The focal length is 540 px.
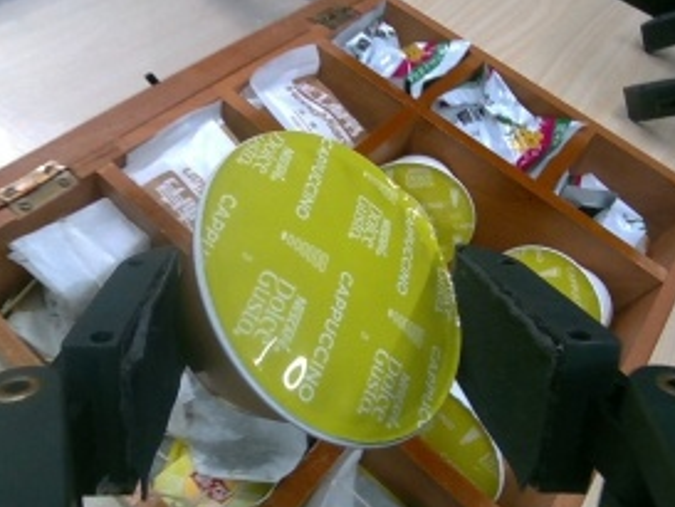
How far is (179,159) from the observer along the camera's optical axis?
0.208m

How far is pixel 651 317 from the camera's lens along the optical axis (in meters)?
0.214

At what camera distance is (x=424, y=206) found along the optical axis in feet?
0.768

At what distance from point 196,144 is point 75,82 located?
0.354 ft

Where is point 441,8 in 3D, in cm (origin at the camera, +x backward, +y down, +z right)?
(-40.8, -18.1, 7.5)

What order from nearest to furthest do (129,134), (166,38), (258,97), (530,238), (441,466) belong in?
(441,466) → (129,134) → (258,97) → (530,238) → (166,38)

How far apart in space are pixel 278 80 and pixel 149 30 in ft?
0.402

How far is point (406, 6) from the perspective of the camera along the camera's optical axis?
0.976ft

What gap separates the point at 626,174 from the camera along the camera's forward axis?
276 millimetres

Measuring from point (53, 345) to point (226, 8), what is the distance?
255 millimetres

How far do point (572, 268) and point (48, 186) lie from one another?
197 mm

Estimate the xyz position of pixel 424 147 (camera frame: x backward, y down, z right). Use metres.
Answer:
(-0.255, -0.049, 0.039)

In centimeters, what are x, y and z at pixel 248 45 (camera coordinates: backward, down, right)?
(-25.0, -9.8, -4.2)

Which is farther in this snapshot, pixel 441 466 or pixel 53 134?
pixel 53 134

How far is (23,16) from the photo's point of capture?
0.932ft

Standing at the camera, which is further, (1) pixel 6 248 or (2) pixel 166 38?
(2) pixel 166 38

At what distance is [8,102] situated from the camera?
0.249 m

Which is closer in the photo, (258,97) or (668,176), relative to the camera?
(258,97)

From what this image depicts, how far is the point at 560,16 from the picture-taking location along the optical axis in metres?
0.446

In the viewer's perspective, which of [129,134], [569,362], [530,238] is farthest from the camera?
[530,238]

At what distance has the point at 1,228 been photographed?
162mm

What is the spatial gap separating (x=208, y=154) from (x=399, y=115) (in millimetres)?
87

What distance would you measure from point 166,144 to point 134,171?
0.059ft
